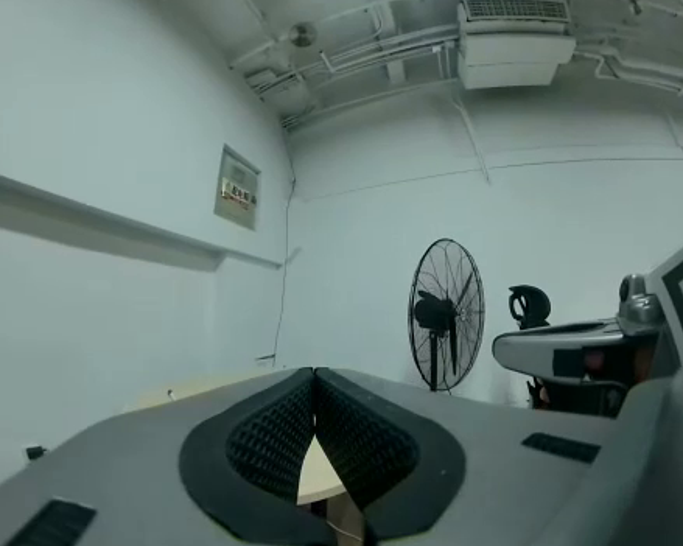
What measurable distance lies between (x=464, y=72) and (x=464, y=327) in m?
2.182

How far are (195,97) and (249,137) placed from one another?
2.065 feet

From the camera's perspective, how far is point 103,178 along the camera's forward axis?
2.187 ft

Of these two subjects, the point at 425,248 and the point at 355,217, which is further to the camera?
the point at 355,217

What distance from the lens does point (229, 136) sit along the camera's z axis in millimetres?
1495

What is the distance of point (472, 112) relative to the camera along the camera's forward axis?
6.128 feet

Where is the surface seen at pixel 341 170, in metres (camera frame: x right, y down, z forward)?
(0.015, -1.043, 2.255)

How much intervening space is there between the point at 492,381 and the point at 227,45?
3461mm

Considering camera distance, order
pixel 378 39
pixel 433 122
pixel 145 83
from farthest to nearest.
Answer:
pixel 433 122, pixel 378 39, pixel 145 83

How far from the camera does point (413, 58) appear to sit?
1.831 meters

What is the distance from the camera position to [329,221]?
87.65 inches

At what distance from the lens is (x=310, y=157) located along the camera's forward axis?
7.823ft

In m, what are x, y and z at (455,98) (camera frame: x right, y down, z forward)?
(1.181, -1.695, 1.897)

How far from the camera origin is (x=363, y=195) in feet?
7.067

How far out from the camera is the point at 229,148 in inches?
59.31

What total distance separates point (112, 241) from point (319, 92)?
243.0 centimetres

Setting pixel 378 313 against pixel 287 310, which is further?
pixel 287 310

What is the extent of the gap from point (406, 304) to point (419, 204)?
2.834ft

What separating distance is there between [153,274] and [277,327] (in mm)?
1250

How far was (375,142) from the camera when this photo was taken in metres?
2.172

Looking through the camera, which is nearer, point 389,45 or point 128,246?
point 128,246

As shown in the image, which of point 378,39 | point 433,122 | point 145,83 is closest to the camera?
point 145,83

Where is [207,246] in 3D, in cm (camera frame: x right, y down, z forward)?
(-87.0, -16.5, 137.3)
